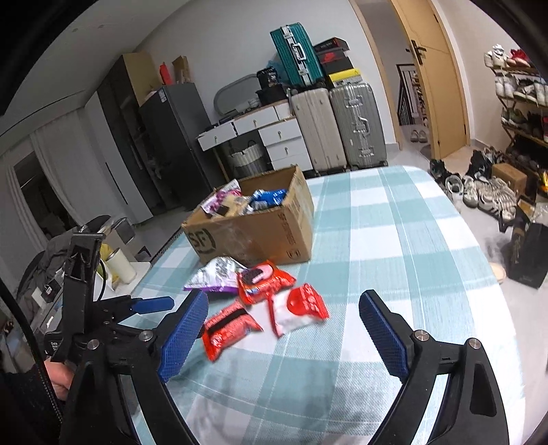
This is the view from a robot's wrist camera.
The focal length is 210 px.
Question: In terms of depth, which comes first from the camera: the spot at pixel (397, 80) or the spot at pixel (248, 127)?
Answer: spot at pixel (248, 127)

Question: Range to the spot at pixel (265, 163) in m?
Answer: 2.15

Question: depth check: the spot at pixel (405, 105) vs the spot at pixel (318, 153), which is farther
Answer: spot at pixel (405, 105)

